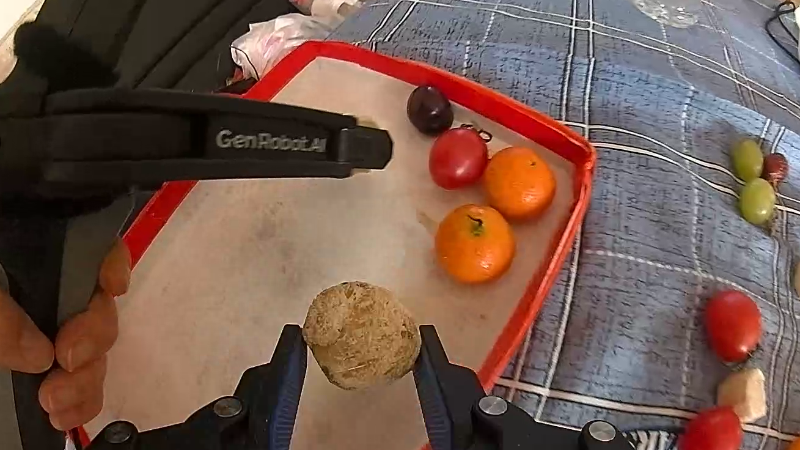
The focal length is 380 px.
Would a small pan to the right move the red-rimmed tray at (232, 260) closer to the edge of the picture?
yes
Suppose the image is cut down the middle and the two halves trade places. Would the part of the red-rimmed tray at (232, 260) then sit in the right-hand half?
yes
If the photo were flipped upside down, which of the round beige chunk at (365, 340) or the orange at (473, 238) would end up nearer the bottom edge?
the orange
